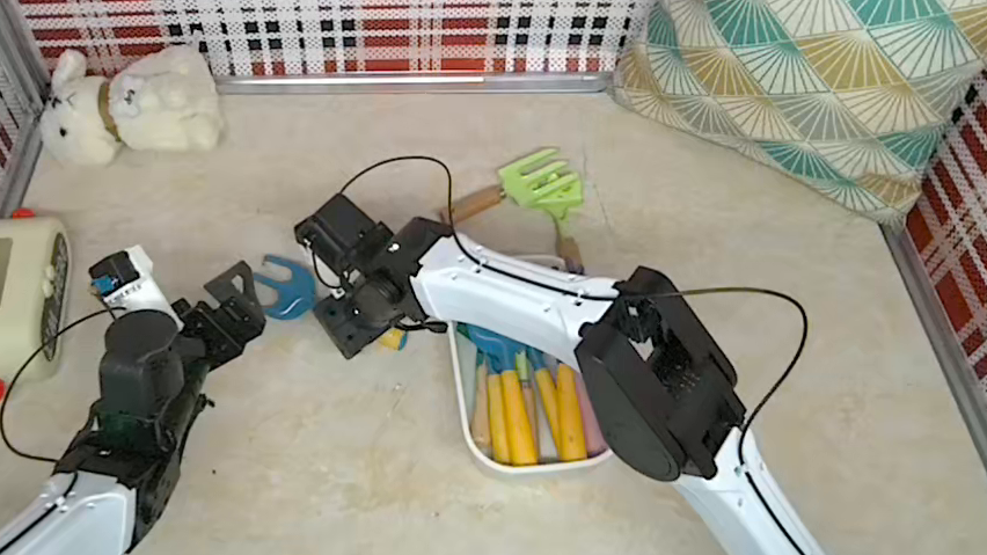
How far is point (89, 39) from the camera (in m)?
1.235
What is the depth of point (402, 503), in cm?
85.8
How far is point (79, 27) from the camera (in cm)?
121.7
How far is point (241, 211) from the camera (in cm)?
109.9
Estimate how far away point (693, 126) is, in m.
1.128
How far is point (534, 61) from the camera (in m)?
1.287
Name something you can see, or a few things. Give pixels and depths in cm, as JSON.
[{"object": "white plush dog toy", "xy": [169, 99], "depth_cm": 106.7}]
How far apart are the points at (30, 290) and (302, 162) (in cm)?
39.1
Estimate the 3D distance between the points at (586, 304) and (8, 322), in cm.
62.1
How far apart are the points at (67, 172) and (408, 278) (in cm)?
61.7
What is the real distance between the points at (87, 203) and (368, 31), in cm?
45.7
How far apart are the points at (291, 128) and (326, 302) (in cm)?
38.1
